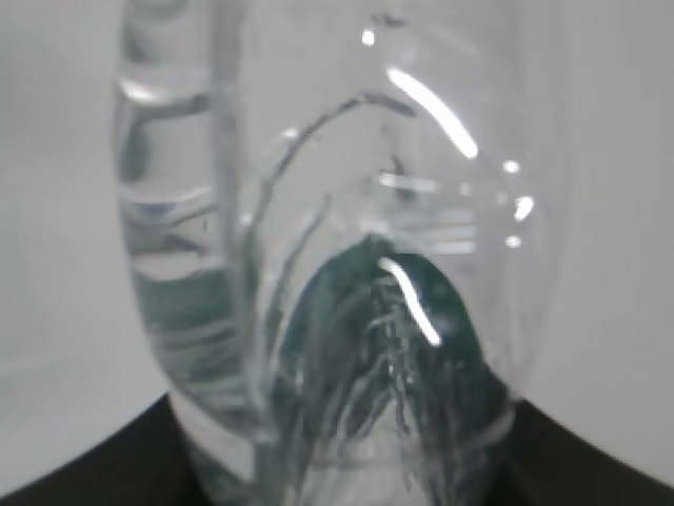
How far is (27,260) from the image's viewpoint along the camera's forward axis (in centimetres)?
25.0

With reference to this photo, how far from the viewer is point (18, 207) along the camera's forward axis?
24.2 centimetres

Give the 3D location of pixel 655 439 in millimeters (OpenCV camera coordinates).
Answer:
(163, 106, 268)

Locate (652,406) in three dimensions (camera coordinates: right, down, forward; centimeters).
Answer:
(16.5, 9.1, 27.4)

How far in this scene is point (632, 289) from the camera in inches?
10.86

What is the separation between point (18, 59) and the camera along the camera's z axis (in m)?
0.23

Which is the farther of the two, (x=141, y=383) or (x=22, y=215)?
(x=141, y=383)

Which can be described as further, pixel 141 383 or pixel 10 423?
pixel 141 383

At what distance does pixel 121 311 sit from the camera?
0.32 meters

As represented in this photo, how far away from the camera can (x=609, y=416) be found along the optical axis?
0.27 m

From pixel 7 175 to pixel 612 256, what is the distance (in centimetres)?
30.1

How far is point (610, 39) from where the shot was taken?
0.907 feet

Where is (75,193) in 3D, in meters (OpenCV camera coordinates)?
(-0.138, -0.021, 0.273)

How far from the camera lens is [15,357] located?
25.0 centimetres

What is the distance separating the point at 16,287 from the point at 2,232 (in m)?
0.03

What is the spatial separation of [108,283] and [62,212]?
0.185ft

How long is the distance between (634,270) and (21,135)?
1.021 ft

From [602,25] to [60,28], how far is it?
0.28 m

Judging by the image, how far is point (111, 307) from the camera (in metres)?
0.31

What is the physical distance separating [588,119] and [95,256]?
28.0cm
